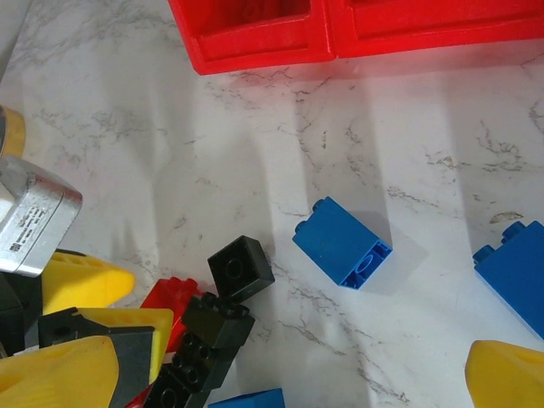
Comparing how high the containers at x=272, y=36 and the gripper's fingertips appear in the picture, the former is higher.
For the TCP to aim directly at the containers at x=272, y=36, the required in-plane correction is 1 inch to the left and 3 inches up.
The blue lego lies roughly 4 inches from the fingertips.
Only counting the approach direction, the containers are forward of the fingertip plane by 8 inches.
